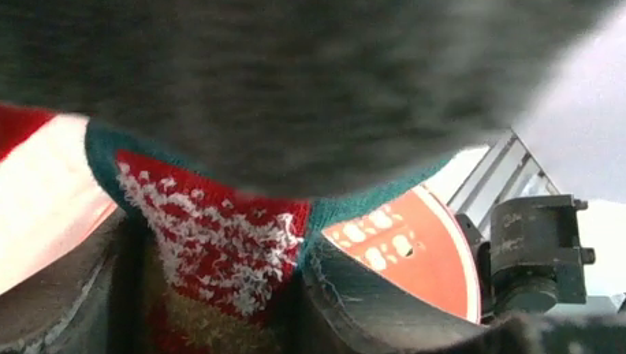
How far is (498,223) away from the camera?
527mm

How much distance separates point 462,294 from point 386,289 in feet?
0.924

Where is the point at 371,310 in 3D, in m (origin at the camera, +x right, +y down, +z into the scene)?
(0.007, 0.017, 0.081)

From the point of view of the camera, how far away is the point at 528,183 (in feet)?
2.686

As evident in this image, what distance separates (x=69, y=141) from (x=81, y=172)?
0.026 metres

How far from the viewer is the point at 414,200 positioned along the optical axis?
0.367 m

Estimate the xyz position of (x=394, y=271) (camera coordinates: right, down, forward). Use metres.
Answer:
(0.047, 0.057, 0.377)

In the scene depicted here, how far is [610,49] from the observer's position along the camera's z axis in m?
0.736

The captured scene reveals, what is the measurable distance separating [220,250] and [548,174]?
2.683 feet

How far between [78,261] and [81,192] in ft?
1.104

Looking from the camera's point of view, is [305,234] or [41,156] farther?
[41,156]

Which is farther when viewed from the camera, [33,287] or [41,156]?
[41,156]

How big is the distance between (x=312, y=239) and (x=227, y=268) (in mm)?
16

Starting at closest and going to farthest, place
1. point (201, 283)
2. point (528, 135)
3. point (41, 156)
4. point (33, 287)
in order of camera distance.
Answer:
point (33, 287) < point (201, 283) < point (41, 156) < point (528, 135)

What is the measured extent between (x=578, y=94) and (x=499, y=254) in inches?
14.15

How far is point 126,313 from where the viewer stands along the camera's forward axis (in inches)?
4.08

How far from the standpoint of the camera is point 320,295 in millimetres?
87

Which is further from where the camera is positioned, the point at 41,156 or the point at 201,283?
the point at 41,156

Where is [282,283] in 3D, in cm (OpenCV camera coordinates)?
(-0.6, 1.8, 10.4)

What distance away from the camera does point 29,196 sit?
1.250ft

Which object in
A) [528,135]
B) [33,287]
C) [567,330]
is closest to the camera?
[567,330]

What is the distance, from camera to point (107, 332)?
0.086 meters

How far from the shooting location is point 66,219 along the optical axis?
39.3cm
